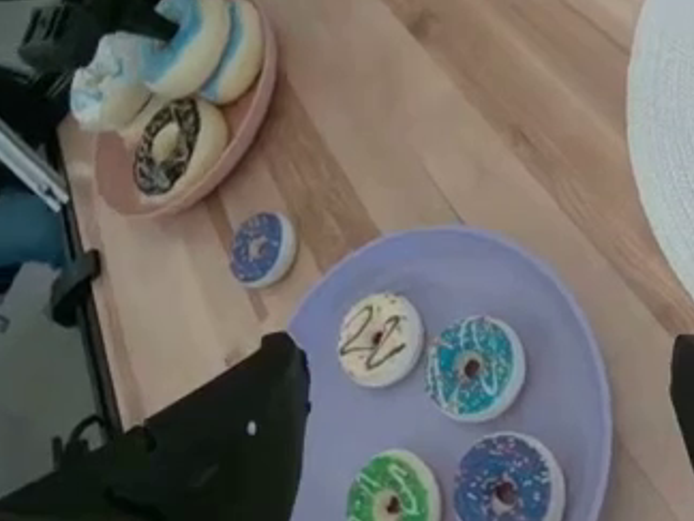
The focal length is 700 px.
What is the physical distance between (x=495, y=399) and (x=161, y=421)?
240 mm

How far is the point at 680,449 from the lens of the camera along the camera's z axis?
26.4 cm

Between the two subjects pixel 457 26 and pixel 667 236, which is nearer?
pixel 667 236

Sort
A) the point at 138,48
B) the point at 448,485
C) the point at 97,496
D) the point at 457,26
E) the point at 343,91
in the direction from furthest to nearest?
the point at 138,48 > the point at 343,91 > the point at 457,26 > the point at 448,485 > the point at 97,496

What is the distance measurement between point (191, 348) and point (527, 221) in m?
0.246

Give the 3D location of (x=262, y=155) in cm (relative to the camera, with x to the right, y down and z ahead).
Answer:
(-5.7, -7.3, 49.6)

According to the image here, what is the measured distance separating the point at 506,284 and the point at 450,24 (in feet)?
0.597

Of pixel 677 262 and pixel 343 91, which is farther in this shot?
pixel 343 91

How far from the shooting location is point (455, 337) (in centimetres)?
32.4

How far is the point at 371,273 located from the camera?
14.78 inches

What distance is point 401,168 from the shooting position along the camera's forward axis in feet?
1.339

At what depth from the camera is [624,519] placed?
26.9cm

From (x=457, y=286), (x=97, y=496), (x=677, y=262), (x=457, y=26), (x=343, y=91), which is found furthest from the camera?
(x=343, y=91)

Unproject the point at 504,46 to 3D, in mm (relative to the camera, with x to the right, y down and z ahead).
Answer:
(90, -122, 388)

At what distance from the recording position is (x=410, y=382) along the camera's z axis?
0.347 meters

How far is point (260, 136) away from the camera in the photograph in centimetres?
50.5

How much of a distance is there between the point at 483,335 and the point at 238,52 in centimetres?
28.0

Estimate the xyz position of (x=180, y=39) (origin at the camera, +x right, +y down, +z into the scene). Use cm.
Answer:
(-11.1, -14.9, 48.2)

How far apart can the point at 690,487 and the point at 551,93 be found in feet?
0.668

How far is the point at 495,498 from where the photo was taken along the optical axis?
0.291 metres

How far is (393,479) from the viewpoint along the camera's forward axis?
32.0 centimetres

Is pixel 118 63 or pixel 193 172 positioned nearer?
pixel 193 172

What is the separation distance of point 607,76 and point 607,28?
2.9 centimetres
